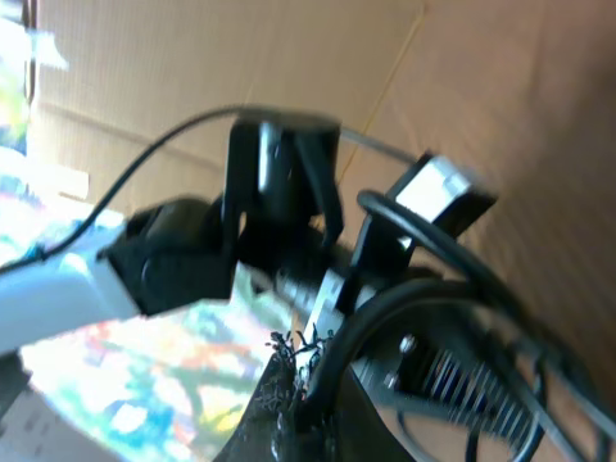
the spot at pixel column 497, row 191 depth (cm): 32.4
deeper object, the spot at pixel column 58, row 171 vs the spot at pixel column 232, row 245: spot at pixel column 58, row 171
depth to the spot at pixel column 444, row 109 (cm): 46.8
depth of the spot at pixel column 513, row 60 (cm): 36.1
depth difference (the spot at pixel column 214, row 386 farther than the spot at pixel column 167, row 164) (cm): 40.8
